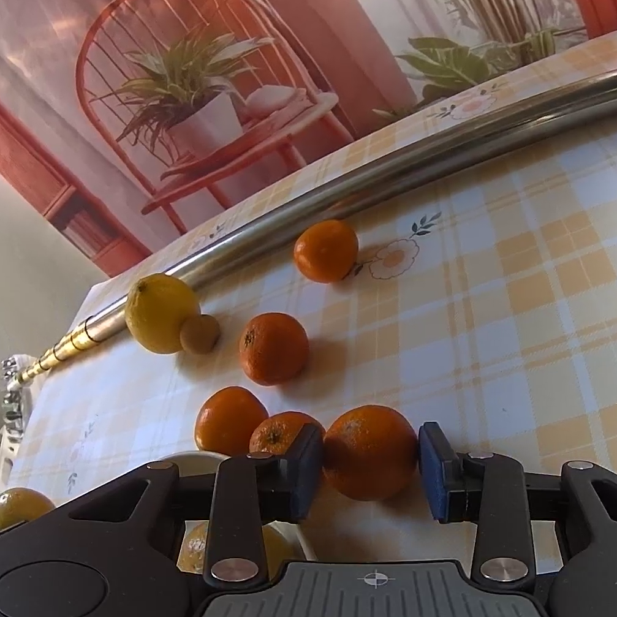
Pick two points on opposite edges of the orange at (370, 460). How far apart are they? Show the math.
True size ≈ 3.1 cm
Endpoints: (370, 405), (370, 500)
Apparent size = 500 - 405 = 95 px
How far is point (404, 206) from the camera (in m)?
0.286
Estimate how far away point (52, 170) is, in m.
0.749
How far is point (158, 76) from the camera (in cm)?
61.2
